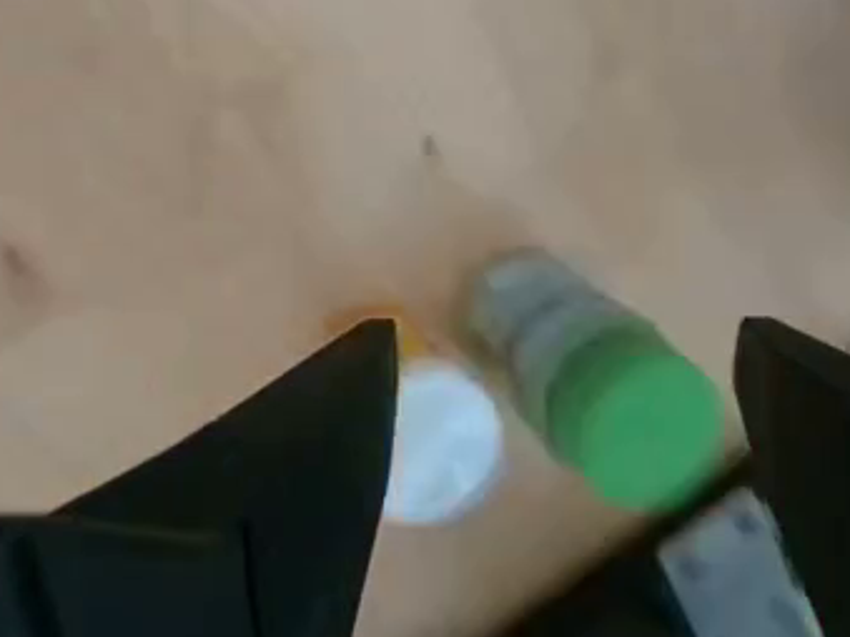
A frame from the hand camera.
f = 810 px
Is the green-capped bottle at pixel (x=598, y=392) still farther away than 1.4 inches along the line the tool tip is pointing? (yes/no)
yes

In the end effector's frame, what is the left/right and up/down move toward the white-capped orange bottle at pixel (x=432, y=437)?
left by 1.0 inches; down by 3.3 inches

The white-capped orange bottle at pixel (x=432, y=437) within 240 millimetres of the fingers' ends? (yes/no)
yes

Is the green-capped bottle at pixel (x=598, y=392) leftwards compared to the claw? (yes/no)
no

